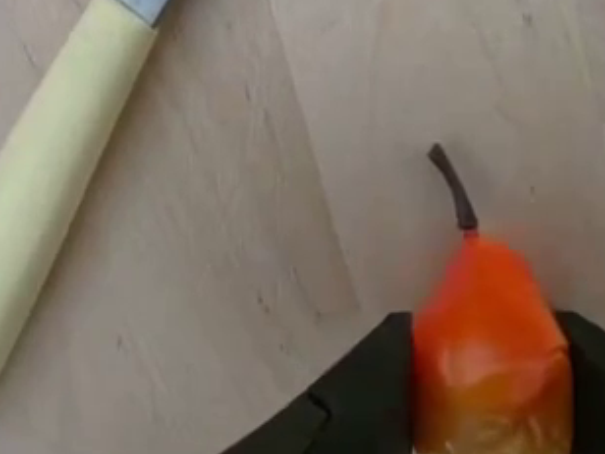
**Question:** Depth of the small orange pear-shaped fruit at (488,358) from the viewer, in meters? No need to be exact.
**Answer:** 0.08

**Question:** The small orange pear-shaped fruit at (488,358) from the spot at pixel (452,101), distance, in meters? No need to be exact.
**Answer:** 0.04

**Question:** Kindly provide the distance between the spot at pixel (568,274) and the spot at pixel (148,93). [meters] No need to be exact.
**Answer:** 0.08

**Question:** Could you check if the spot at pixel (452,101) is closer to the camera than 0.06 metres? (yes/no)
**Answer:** no

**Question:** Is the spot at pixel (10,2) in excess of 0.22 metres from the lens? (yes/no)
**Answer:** no

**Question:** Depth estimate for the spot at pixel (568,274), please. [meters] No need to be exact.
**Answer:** 0.10

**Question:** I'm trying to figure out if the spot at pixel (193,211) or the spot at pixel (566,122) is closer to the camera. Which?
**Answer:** spot at pixel (566,122)

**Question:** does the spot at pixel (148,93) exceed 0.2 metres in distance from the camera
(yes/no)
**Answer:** no

